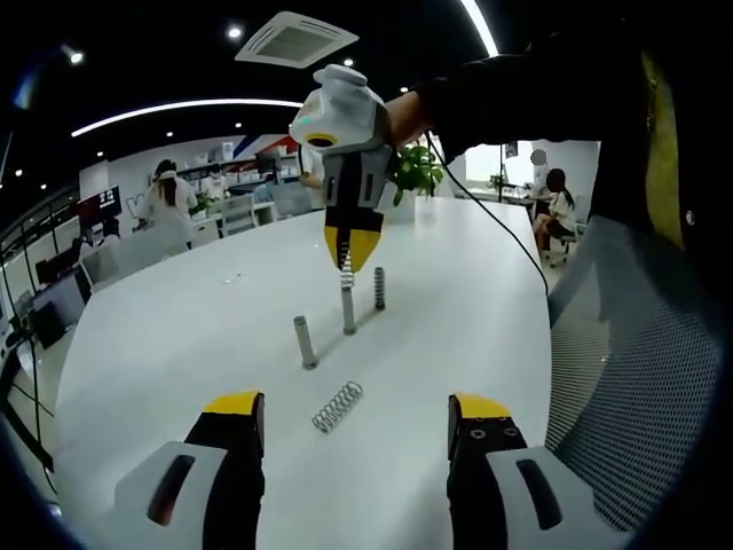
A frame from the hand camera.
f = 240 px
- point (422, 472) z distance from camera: 5.0 inches
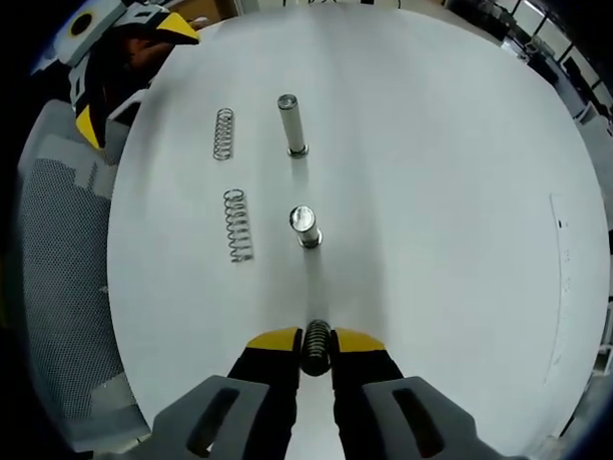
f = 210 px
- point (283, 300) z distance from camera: 5.6 inches
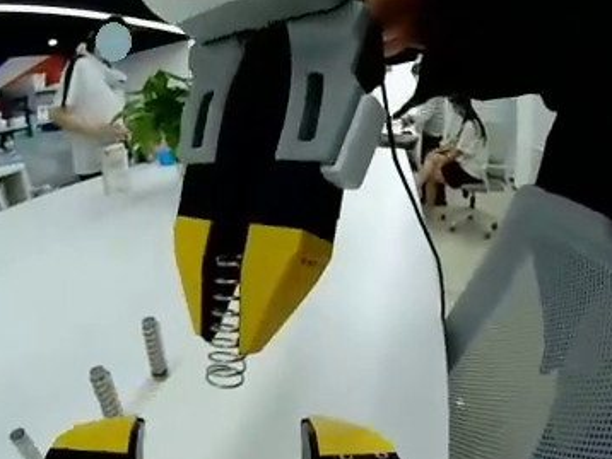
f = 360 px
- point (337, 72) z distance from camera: 4.5 inches
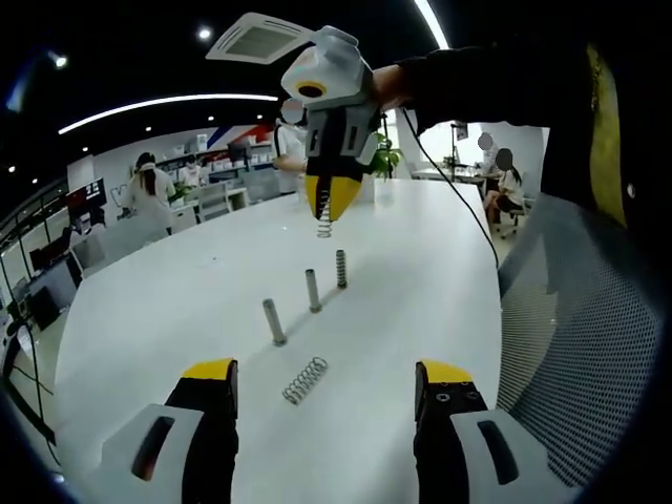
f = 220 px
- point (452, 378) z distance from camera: 3.1 inches
